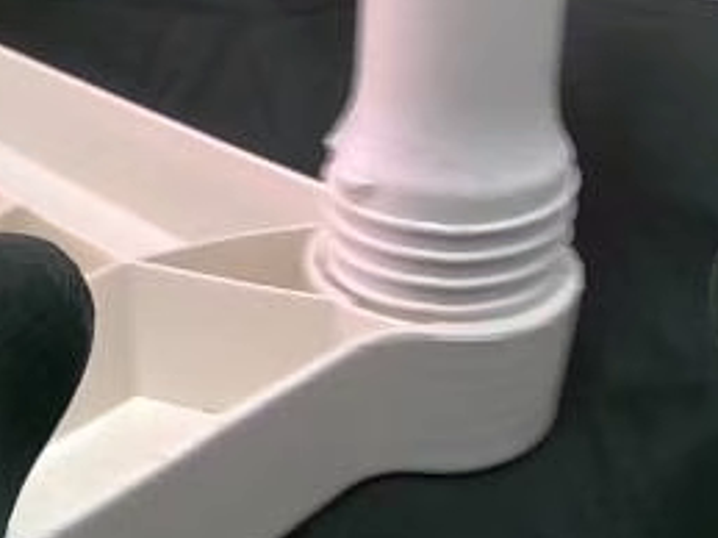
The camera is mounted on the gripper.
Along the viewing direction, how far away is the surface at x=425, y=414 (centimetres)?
19.4 centimetres

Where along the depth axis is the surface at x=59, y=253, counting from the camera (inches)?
3.9 inches

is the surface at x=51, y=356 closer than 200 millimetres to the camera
yes

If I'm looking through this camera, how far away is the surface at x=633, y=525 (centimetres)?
18.8 centimetres

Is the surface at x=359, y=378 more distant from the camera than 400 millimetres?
no

